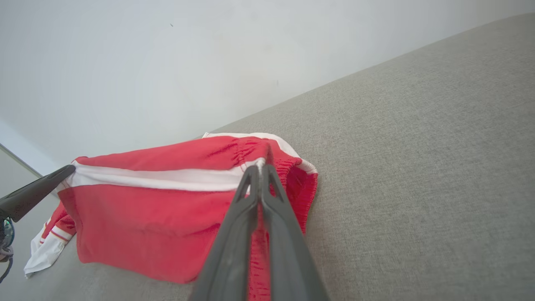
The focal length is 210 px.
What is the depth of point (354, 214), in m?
0.168
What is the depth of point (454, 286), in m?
0.113
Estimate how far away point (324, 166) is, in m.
0.219
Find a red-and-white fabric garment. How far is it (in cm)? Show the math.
Location: (145, 197)
Edges: (156, 147), (182, 282)
Size in the image = sqrt((182 - 156)**2 + (282 - 147)**2) = 137 px
Real size ~ 13.6 cm
Distance from the camera = focal length * real size / size in the image = 210 * 13.6 / 137 = 20.8 cm
